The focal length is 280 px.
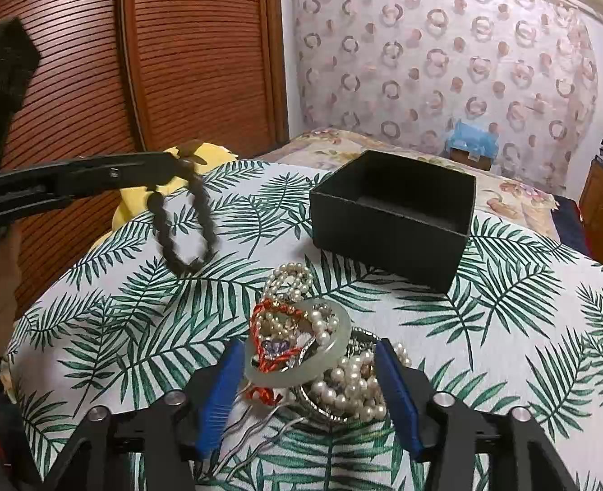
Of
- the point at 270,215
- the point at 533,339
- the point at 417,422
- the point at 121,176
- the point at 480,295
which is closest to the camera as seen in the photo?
the point at 417,422

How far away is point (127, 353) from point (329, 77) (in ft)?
7.465

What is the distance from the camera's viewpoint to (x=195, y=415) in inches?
2.54

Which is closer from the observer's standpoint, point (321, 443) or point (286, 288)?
point (321, 443)

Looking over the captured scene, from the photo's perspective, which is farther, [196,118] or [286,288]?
[196,118]

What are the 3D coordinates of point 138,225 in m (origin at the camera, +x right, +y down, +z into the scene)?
(-0.218, -0.032, 0.327)

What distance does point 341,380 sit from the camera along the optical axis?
0.421 feet

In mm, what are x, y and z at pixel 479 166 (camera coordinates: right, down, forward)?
(1146, -546, 1501)

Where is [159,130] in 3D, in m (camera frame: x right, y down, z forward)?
(-0.483, -0.405, 0.808)

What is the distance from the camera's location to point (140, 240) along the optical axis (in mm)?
299

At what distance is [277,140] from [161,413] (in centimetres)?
148.5

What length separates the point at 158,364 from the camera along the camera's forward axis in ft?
0.541

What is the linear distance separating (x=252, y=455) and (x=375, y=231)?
0.173m

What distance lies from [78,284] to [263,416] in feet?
0.870

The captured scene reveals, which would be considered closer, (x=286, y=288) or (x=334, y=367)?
(x=334, y=367)

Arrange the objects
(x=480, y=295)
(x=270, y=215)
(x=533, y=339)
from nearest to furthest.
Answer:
(x=533, y=339) < (x=480, y=295) < (x=270, y=215)

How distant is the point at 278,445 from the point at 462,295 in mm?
176

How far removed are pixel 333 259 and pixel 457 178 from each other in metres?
0.159

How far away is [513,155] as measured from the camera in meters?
1.481

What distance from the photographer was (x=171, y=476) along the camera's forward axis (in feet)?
0.133

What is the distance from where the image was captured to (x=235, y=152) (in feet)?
3.888

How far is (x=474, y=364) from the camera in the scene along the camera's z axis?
0.484 ft

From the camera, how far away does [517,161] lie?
4.863 ft
